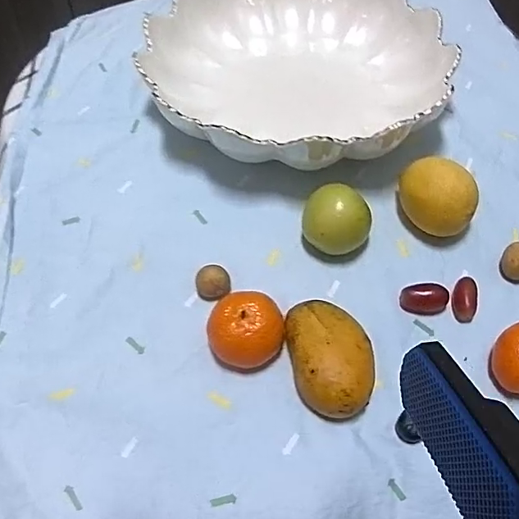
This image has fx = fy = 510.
To carry something from the tangerine located at (247, 327) over to the mango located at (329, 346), which direction in the camera image does the arm travel, right or left?
[A] right [B] left
-> A
To stop the mango from being pushed sideways into the tangerine located at (247, 327), which side of the mango should a stopper go on, right or left, as the camera sees it?
[A] right [B] left
-> B
Pushing it away from the image centre, which direction does the green apple go: left or right?
[A] left [B] right
-> B
The green apple would linger in the frame longest under a pan in which direction, left or right?
[A] right [B] left
-> A
